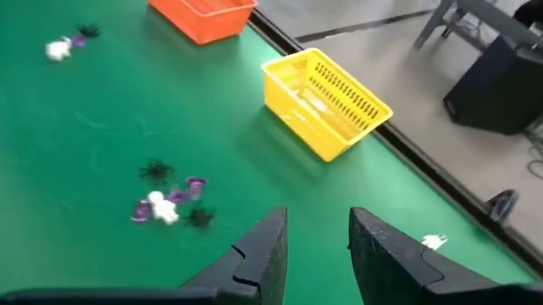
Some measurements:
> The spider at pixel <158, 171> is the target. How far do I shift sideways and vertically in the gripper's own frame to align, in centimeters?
left by 15.4 cm and down by 5.8 cm
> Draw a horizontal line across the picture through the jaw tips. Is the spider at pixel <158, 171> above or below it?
above
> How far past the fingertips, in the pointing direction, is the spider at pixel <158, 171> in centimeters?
20.6 cm
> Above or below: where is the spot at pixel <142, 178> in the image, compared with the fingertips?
above
